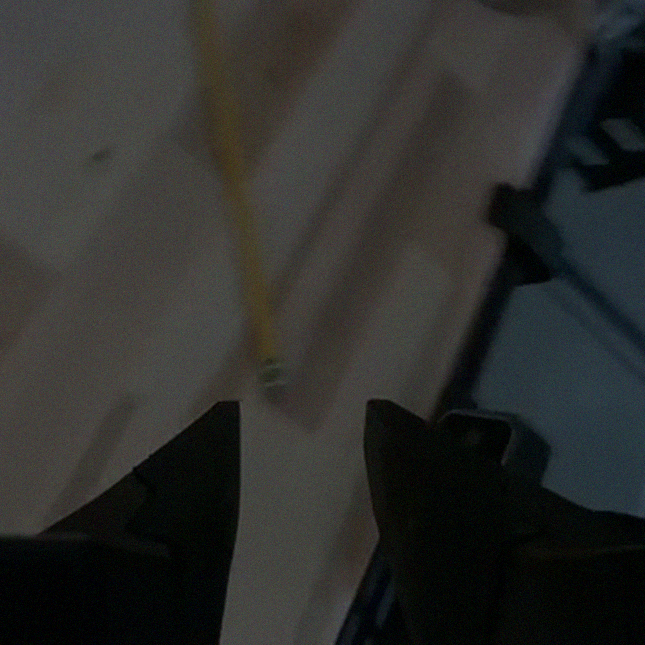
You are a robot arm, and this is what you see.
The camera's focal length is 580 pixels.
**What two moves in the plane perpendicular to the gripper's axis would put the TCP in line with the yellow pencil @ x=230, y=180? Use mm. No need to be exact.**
22 millimetres to the left and 28 millimetres up, then it's aligned.

